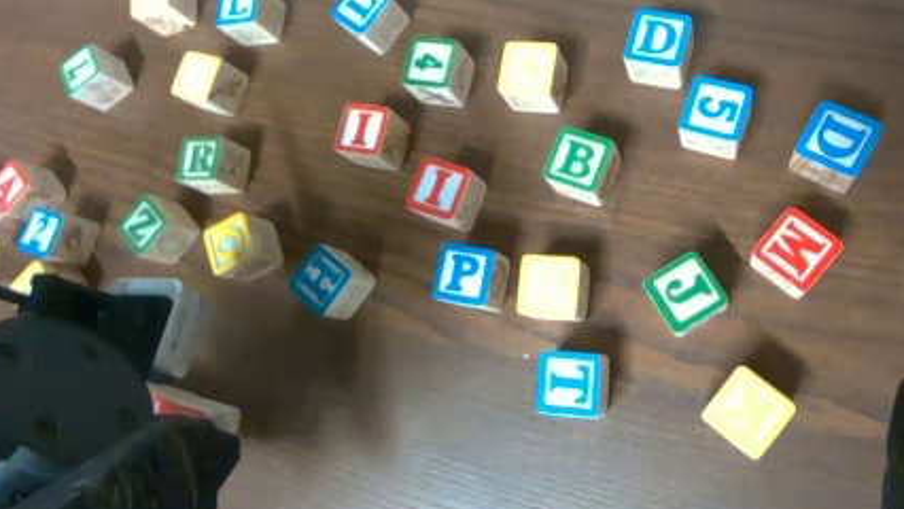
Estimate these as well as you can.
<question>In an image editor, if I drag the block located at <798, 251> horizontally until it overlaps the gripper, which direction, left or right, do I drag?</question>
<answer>Left</answer>
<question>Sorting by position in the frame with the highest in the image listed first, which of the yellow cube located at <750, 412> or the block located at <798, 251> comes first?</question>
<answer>The block</answer>
